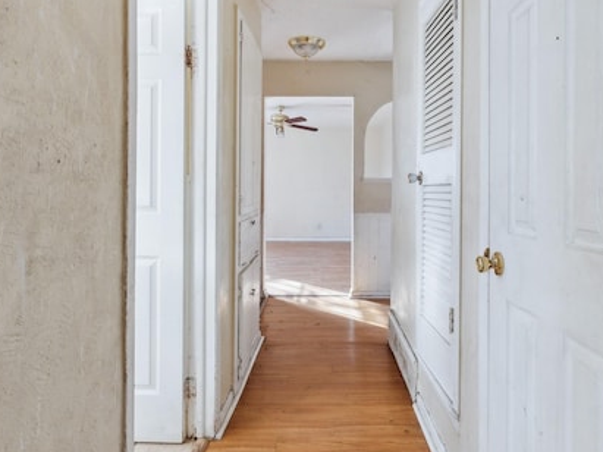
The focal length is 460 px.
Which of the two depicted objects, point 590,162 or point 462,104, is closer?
point 590,162

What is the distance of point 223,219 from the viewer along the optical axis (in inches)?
87.3

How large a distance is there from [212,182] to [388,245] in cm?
298

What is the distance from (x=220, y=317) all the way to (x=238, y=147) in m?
0.91

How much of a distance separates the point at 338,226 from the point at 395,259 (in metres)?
6.83

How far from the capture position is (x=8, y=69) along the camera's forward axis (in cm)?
71

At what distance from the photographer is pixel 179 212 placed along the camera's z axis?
200cm

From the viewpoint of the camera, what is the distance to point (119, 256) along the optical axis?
1110mm

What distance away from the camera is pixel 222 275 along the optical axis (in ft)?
7.18

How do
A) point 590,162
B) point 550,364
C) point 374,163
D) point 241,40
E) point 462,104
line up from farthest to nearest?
point 374,163 → point 241,40 → point 462,104 → point 550,364 → point 590,162

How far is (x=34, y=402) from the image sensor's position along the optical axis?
81cm

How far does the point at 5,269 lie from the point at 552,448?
1067 millimetres

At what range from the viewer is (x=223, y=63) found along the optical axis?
214cm

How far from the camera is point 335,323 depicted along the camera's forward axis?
390cm

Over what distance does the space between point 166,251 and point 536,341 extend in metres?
1.51

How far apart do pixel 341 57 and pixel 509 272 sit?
388cm

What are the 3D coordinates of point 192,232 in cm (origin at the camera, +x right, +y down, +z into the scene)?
(-47, 3, 204)

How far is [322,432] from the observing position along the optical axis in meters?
2.21

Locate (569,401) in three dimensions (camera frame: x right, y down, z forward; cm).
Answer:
(52, 34, 87)

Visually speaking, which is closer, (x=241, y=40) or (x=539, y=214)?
(x=539, y=214)

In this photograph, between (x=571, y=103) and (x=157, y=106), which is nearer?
(x=571, y=103)

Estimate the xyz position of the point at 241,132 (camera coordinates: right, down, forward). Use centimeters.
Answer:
(-33, -52, 254)

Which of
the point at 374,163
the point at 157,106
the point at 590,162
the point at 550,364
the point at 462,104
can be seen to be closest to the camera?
the point at 590,162
